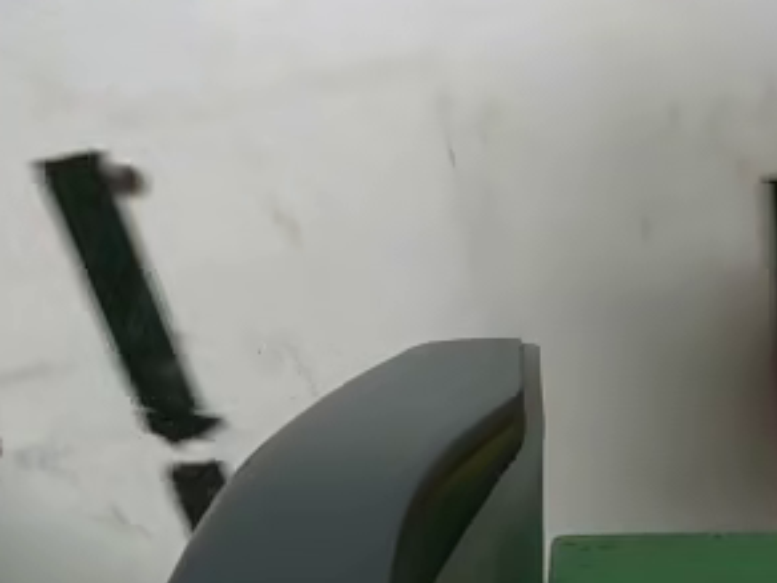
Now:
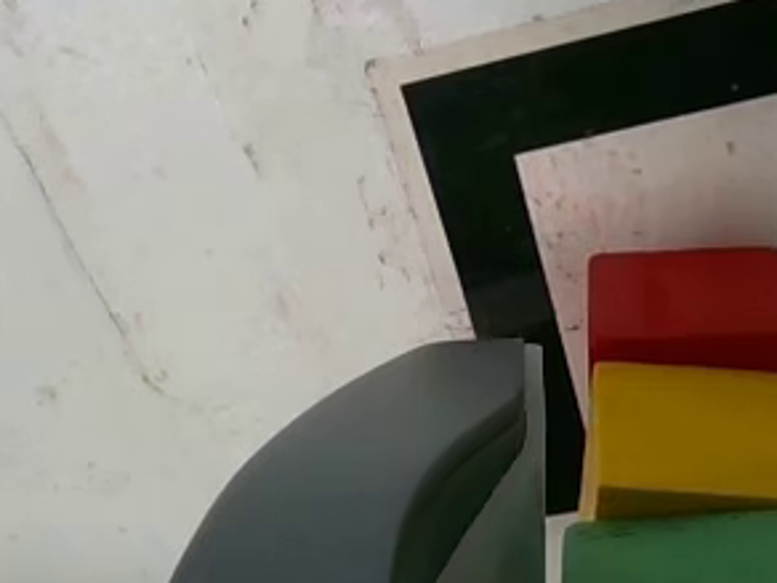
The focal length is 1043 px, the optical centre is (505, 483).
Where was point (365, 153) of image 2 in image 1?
[728, 227]
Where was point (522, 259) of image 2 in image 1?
out of view
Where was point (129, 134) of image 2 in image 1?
[553, 204]
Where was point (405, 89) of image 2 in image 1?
[772, 182]
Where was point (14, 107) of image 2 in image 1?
[471, 180]
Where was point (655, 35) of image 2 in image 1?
out of view
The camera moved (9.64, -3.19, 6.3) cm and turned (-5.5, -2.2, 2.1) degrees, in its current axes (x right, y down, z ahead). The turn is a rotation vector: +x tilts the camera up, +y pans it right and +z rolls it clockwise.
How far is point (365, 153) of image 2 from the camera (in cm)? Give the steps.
Match in image 1: (728, 227)
Lens distortion: small
Without the rotation = (728, 227) rotated by (5.5, 2.2, -2.1) degrees = (766, 106)
Parallax in x = 766 - 365 = 401 px
Pixels from centre = 766 - 505 = 261 px
Depth = (focal length * move right - pixels from centre * move ahead) / parallax = (1043 * 9.64 - 261 * 6.3) / 401 = (10054.52 - 1644.3) / 401 = 8410.22 / 401 = 21.0 cm
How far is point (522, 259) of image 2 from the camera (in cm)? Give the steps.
Match in image 1: out of view, so can't triangulate
Depth ~ 22.0 cm
